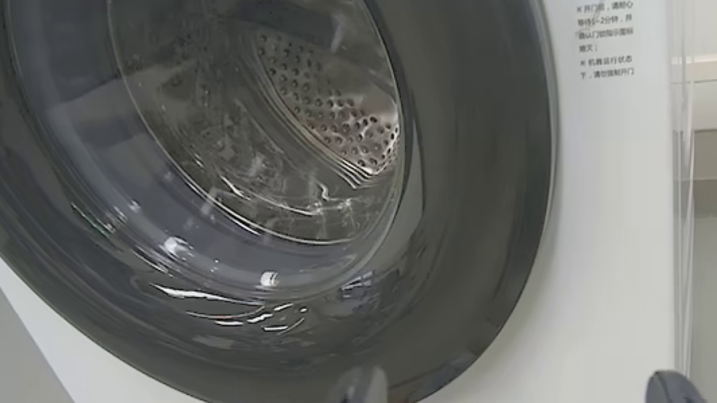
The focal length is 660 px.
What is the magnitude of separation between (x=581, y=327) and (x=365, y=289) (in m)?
0.146

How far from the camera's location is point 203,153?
0.527 m

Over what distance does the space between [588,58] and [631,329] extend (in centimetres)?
17.0

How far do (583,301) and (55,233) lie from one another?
0.393 metres

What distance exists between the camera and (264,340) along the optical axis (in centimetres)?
49.8

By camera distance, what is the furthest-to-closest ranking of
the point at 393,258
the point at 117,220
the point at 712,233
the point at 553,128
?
the point at 712,233 → the point at 117,220 → the point at 393,258 → the point at 553,128

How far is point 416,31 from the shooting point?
343mm

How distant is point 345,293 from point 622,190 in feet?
0.673

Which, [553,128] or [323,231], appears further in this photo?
[323,231]

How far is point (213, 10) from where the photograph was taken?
47.5 centimetres

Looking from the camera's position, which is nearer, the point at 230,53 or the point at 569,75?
the point at 569,75

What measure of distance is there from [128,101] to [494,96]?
0.318 metres

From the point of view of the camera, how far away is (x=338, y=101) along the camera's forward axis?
0.455m

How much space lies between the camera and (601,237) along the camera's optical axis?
36.4 centimetres

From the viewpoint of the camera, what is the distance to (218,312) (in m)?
0.519

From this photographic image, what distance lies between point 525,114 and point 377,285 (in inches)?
6.75

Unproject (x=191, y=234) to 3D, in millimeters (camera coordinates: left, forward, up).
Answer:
(127, 547, -28)

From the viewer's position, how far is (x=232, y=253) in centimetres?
53.6

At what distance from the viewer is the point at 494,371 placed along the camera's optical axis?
0.444 metres

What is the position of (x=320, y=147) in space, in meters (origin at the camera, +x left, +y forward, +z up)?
(0.025, 0.477, 0.036)

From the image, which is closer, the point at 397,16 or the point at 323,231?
the point at 397,16

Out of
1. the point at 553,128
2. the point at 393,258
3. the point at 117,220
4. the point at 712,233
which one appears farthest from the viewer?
the point at 712,233

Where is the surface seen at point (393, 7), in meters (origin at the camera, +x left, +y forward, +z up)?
(-0.018, 0.348, 0.097)
